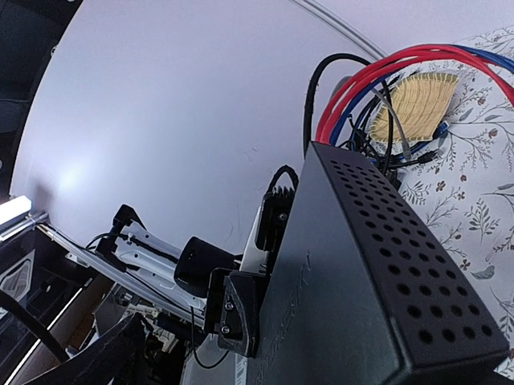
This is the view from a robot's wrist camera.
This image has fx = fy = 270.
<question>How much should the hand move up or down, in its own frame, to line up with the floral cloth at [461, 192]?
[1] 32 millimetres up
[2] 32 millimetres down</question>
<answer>2</answer>
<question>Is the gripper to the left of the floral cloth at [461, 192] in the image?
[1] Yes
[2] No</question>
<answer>1</answer>
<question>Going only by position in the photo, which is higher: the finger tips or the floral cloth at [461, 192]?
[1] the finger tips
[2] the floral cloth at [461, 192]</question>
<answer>2</answer>
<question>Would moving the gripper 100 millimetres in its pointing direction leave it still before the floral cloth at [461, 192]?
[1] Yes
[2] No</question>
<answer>1</answer>
